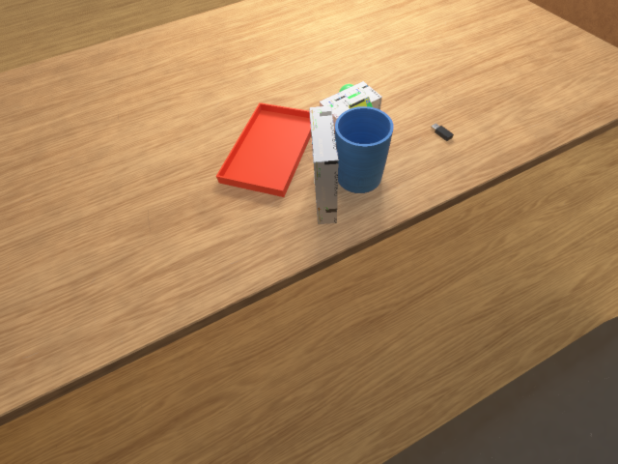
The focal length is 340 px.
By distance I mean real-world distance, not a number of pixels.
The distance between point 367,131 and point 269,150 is 18.3 cm.
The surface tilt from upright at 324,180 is 0°.
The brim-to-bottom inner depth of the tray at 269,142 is 1.5 cm.
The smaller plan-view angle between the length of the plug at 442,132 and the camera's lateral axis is 56°.
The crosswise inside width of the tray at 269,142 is 11.6 cm.
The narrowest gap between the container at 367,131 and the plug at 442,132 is 13.5 cm.
